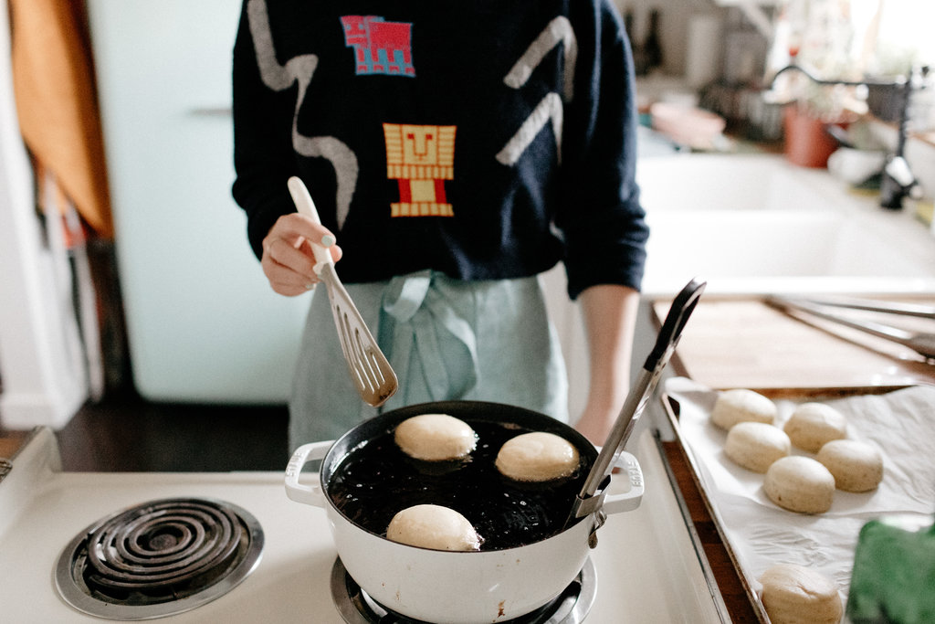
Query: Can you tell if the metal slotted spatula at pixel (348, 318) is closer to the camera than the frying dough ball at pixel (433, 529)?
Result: No.
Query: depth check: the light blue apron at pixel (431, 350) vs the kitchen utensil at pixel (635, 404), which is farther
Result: The light blue apron.
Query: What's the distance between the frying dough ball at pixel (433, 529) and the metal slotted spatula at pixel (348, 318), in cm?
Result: 26.5 cm.
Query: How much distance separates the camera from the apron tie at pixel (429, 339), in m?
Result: 1.440 m.
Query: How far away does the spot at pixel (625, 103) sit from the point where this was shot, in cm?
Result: 142.5 cm.
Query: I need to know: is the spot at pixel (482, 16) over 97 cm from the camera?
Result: Yes.
